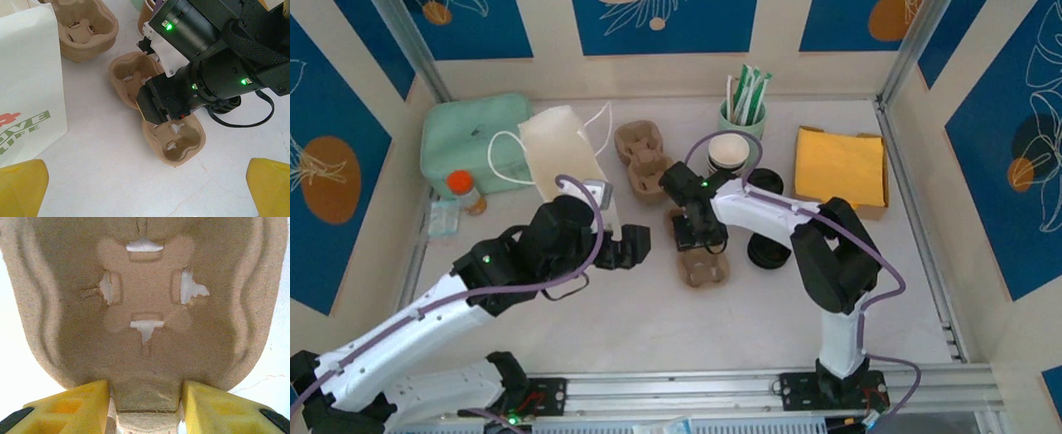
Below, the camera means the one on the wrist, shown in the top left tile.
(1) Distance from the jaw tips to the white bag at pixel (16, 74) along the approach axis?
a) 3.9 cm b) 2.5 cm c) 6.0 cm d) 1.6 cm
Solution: a) 3.9 cm
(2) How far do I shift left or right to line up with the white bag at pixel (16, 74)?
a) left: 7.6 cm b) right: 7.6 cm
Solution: a) left: 7.6 cm
